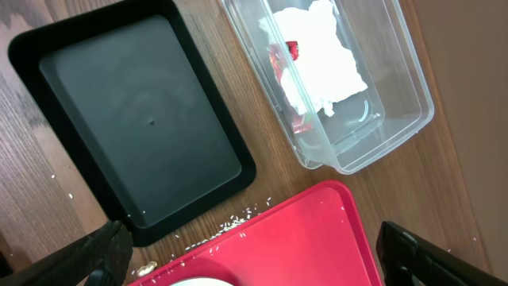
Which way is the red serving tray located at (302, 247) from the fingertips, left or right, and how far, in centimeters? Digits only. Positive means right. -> +7.9
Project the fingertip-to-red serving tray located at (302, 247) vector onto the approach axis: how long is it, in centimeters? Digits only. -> 23.0
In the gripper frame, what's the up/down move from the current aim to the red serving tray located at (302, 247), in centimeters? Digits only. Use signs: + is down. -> +26.3
